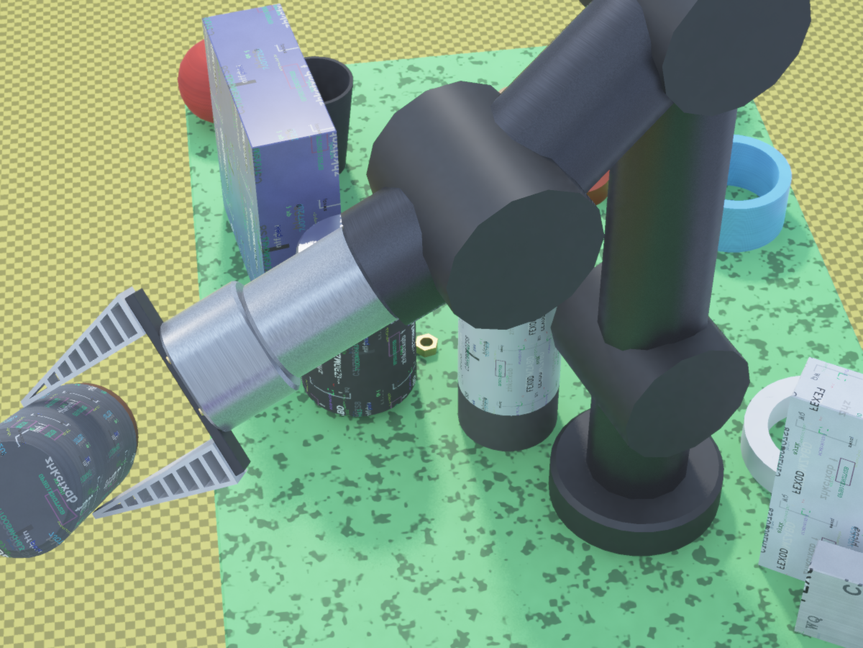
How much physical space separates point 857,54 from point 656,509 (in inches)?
70.41

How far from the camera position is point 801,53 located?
2891mm

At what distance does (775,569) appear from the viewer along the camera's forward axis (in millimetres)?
1275

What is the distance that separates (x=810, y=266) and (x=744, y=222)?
67 mm

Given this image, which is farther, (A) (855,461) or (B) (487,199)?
(A) (855,461)

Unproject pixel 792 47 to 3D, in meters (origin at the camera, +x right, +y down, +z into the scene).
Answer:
(0.201, -0.154, 1.011)

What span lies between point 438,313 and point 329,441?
0.159 metres

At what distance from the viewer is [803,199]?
8.670 ft

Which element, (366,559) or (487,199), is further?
(366,559)

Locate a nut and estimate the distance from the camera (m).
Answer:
(426, 341), 1.434 m

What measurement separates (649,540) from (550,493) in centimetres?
8.6

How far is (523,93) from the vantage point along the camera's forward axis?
3.223 ft

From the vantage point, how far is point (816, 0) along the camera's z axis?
2994 mm

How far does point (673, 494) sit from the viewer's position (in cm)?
128.1

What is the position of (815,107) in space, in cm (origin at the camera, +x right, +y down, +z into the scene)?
(59.0, -33.2, 279.4)

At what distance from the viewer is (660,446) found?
1.211m

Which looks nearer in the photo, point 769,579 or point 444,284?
point 444,284

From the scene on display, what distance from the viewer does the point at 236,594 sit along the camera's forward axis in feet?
4.152
